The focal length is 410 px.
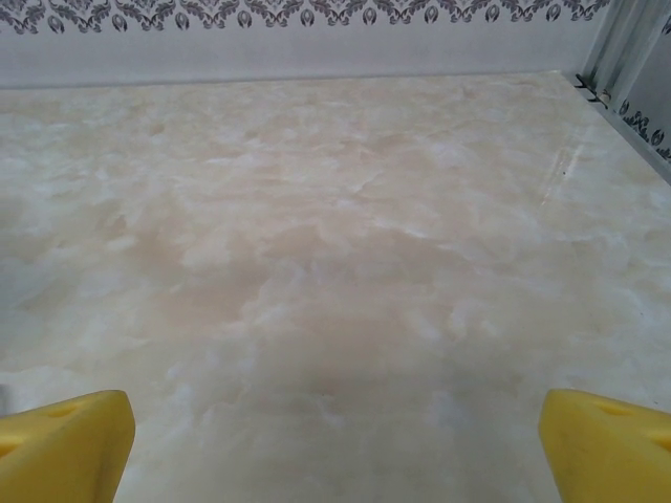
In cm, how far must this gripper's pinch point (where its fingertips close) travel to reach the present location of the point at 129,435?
4.8

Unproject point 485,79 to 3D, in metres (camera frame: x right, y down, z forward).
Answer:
(0.144, -0.170, 0.393)

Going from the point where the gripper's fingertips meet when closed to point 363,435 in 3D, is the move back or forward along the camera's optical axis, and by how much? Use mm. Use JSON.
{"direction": "forward", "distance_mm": 75}

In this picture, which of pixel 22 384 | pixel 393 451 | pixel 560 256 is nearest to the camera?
pixel 393 451

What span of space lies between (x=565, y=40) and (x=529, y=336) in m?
0.368

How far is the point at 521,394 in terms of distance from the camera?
7.06 inches

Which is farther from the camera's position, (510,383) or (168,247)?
(168,247)

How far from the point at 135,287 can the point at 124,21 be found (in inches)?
12.06

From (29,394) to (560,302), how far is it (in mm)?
258

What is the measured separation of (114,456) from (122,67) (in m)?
0.437

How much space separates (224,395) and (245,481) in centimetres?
3.7

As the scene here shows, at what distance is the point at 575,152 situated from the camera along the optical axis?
307 millimetres

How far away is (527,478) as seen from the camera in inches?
6.16

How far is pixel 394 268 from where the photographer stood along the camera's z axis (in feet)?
0.754

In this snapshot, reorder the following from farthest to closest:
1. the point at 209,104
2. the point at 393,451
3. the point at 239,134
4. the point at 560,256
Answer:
the point at 209,104
the point at 239,134
the point at 560,256
the point at 393,451

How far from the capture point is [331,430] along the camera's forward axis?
0.170 metres

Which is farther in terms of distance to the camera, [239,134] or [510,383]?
[239,134]

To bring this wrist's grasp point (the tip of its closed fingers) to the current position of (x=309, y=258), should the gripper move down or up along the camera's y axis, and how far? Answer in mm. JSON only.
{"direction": "up", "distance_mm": 34}

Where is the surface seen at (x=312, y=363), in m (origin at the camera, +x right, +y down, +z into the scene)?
(-0.011, 0.050, 0.191)

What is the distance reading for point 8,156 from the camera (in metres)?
0.311

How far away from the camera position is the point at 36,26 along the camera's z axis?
38.8cm

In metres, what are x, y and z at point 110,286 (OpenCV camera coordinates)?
(-0.123, 0.017, 0.223)

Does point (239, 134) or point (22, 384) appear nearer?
point (22, 384)

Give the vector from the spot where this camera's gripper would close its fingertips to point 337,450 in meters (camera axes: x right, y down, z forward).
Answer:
(0.000, 0.042, 0.071)

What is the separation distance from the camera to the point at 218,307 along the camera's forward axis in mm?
213

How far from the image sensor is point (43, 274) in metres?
0.229
